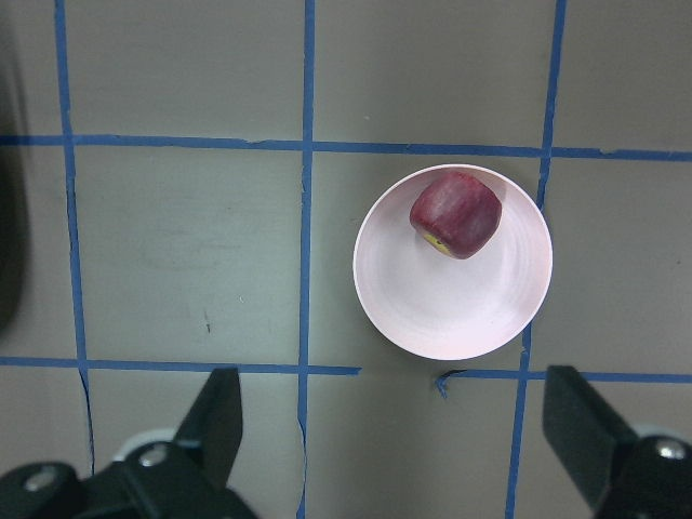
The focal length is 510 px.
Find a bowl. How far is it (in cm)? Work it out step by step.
Position in the image: (443, 307)
Endpoints: (353, 262), (551, 262)
Span in the image = 551 - 353 = 198 px
Real span ≈ 19.5 cm
Distance from the camera = focal length · real span / span in the image = 510 · 19.5 / 198 = 50.2 cm
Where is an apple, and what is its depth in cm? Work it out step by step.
Position in the image: (457, 211)
Endpoints: (426, 188), (488, 239)
Span in the image = √((488 - 426)² + (239 - 188)²) = 80 px
Real span ≈ 7.1 cm
Distance from the camera = focal length · real span / span in the image = 510 · 7.1 / 80 = 45.3 cm
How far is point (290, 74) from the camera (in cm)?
48.6
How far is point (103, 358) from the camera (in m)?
0.540
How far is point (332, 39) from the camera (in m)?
0.481
